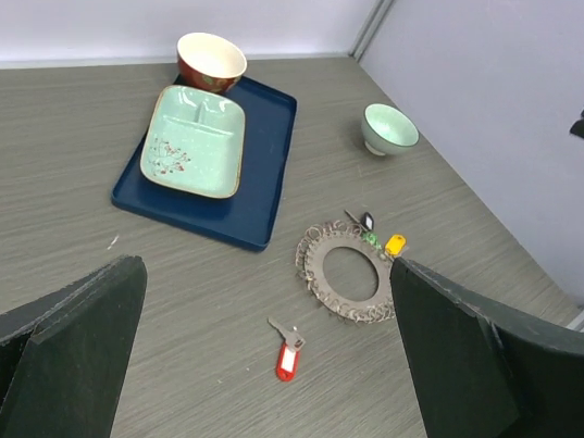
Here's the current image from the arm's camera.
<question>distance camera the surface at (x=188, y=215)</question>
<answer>21.7in</answer>
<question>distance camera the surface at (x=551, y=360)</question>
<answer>2.6in</answer>
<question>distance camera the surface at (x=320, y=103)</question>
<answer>32.5in</answer>
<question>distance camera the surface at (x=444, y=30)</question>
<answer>33.7in</answer>
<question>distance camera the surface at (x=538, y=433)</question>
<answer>2.8in</answer>
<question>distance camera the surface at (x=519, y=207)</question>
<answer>32.3in</answer>
